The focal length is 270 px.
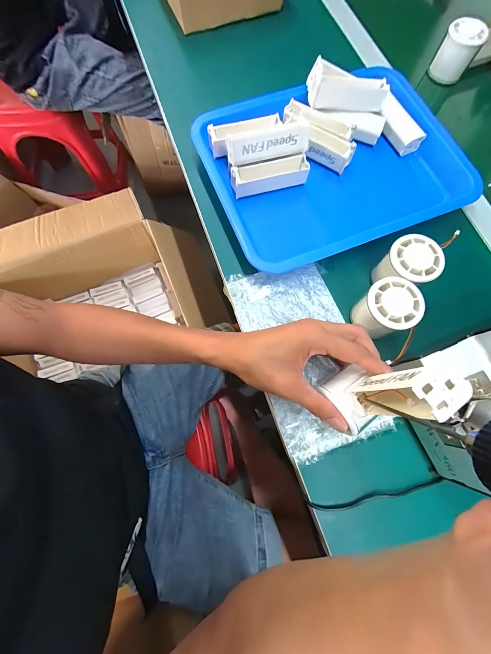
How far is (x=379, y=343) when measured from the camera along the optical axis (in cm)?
33.1

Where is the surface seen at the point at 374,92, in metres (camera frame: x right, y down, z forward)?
(0.181, -0.327, 0.382)

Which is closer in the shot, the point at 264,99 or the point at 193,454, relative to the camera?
the point at 264,99

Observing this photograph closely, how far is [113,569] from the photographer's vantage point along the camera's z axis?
267mm

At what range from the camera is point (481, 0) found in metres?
0.75

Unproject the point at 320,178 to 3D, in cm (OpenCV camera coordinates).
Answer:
(10.9, -21.7, 39.9)

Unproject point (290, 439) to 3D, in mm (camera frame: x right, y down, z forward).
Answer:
(49, 122, 298)

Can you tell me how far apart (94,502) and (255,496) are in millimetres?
449

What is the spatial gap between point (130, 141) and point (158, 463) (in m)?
1.12

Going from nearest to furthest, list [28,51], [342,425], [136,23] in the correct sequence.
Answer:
[342,425], [136,23], [28,51]

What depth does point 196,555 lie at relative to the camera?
1.399ft

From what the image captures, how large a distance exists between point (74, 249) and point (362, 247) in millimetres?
727

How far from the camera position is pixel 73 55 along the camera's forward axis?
2.458 feet

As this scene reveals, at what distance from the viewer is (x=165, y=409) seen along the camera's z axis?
47.7 centimetres

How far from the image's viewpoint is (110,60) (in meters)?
0.74

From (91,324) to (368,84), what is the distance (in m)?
0.48

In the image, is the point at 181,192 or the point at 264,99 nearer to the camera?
the point at 264,99

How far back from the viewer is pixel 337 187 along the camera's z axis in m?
0.41

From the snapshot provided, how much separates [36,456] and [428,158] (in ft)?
2.05

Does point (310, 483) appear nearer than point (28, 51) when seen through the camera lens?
Yes

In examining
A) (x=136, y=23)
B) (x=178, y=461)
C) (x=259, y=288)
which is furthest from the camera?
(x=136, y=23)

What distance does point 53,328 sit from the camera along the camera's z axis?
1.036 feet

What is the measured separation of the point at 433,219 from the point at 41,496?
0.51 metres
